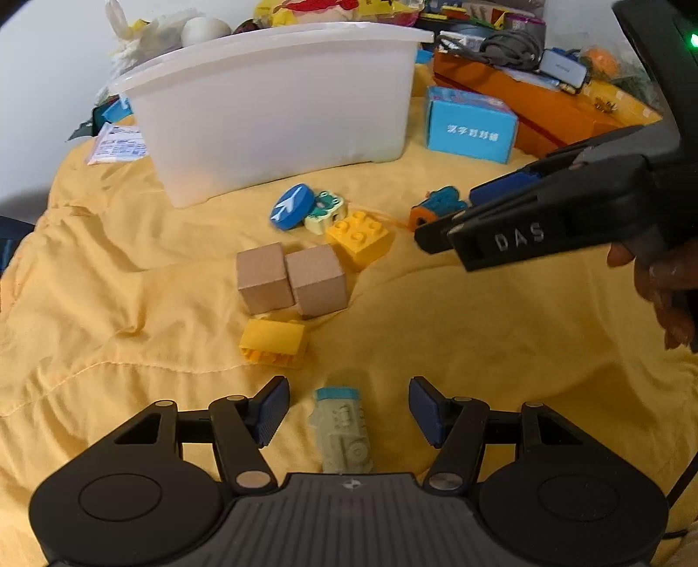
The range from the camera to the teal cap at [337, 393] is 143 millimetres.
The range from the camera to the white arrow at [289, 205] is 225 millimetres.
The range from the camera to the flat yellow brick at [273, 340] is 160 millimetres.
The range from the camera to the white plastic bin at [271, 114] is 221 millimetres.
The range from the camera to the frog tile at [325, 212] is 228 millimetres.
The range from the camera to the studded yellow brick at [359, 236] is 202 millimetres.
